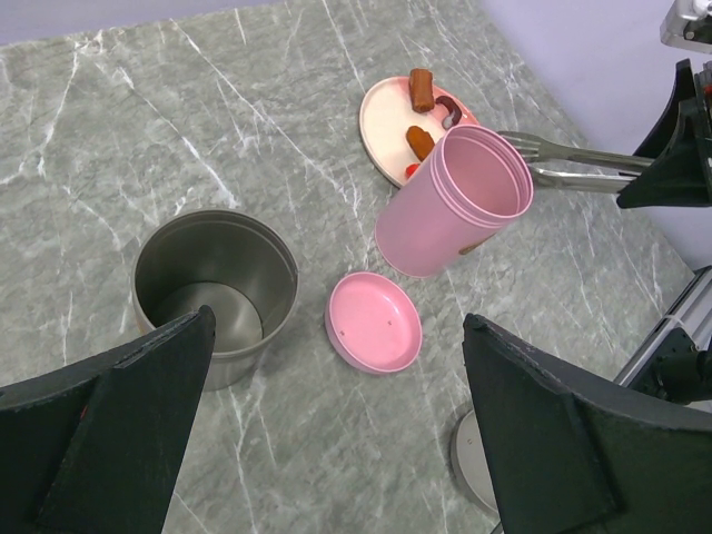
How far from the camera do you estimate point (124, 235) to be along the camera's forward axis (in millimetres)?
424

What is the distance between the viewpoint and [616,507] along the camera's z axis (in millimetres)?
65

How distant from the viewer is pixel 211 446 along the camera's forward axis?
38.2 cm

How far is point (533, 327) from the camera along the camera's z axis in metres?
0.566

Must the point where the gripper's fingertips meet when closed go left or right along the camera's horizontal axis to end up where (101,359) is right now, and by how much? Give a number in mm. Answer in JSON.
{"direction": "left", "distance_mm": 52}

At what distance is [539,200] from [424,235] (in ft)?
0.990

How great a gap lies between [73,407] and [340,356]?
1.275 ft

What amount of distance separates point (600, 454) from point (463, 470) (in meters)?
0.407

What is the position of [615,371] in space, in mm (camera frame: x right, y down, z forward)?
(357, 138, 589)

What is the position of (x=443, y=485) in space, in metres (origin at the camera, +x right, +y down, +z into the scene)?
(0.091, 0.221, 0.444)

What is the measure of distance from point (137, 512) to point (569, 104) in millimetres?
901

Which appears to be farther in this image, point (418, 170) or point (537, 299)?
point (537, 299)

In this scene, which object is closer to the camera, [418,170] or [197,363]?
[197,363]

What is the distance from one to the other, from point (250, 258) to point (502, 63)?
652 mm

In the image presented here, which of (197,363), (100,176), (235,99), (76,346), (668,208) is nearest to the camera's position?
(197,363)

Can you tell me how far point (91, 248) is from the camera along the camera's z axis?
0.408 metres

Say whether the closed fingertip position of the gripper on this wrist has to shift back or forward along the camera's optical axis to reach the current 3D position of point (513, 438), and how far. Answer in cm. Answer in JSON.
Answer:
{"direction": "back", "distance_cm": 4.7}

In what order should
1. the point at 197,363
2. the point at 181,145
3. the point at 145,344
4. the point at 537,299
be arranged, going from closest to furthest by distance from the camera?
the point at 145,344 < the point at 197,363 < the point at 181,145 < the point at 537,299

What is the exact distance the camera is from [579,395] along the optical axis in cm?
7.9

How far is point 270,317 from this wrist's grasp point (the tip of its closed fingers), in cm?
25.0

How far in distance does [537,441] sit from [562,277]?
59.1 centimetres

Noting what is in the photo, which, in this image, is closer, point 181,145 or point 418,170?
point 418,170

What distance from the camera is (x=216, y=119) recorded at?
1.679 ft

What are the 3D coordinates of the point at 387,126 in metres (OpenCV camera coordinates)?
(0.046, -0.197, 0.598)

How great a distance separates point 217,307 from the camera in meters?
0.427

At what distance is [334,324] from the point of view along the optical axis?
1.484 feet

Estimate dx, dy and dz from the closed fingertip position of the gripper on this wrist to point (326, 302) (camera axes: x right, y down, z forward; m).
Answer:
(-0.024, 0.017, 0.324)
